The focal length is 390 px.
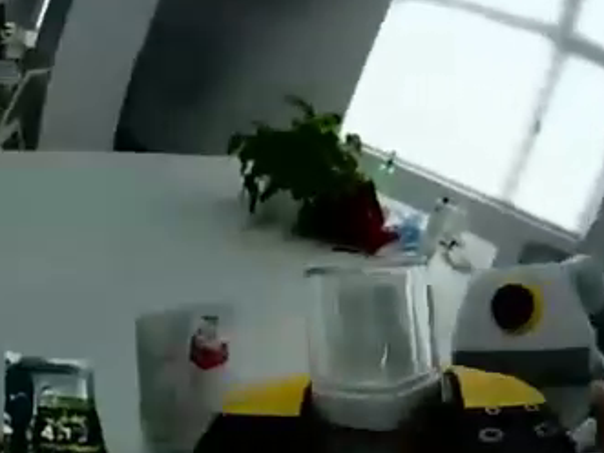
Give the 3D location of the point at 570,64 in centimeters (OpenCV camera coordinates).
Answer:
(161.3, -99.2, 180.0)

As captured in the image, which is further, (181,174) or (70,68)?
(70,68)

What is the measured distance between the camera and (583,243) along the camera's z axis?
1.883 meters

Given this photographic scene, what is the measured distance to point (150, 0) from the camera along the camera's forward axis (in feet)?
8.112

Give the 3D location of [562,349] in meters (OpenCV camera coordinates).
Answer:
(0.123, 0.064, 0.150)

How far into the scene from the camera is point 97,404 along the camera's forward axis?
1.199 ft

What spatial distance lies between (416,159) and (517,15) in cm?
119.7

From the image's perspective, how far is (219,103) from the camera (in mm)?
3015

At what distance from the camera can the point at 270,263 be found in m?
0.866

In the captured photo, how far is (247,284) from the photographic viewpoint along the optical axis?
29.42 inches

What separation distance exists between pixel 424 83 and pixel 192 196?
6.073ft

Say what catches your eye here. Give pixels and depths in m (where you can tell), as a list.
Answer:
- sachets (55, 413)
- bottle (369, 362): 0.091 m

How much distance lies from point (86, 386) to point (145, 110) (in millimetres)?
3539

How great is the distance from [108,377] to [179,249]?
39.6 centimetres

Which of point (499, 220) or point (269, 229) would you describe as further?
point (499, 220)

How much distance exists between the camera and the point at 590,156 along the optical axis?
6.016 feet

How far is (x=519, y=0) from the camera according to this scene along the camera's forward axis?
189.1cm

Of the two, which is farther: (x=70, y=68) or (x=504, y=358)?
(x=70, y=68)
